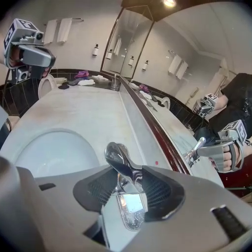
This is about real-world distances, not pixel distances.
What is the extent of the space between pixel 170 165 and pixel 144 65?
136.4 cm

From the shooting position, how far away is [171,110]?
156.6 centimetres

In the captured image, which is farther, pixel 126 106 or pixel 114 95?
pixel 114 95

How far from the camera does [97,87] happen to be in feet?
2.224

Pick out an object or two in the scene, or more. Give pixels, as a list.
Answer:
- chrome lever handle [119,159]

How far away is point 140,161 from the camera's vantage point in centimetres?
24.4

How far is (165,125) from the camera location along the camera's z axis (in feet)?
1.683

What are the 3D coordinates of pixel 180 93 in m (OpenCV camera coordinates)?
(1.190, -0.728, 1.319)

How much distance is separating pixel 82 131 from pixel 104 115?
14.9 centimetres

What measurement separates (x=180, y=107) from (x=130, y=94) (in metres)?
1.517

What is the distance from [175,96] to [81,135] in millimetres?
1909

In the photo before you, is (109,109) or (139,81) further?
(139,81)

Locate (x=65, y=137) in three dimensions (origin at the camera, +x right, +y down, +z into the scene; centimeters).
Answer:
(-21.8, 4.2, 22.7)

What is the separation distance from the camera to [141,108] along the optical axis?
299 mm

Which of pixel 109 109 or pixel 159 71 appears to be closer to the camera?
pixel 109 109

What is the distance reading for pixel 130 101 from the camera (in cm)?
41.7

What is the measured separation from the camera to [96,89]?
2.058 ft

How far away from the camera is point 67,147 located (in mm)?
208
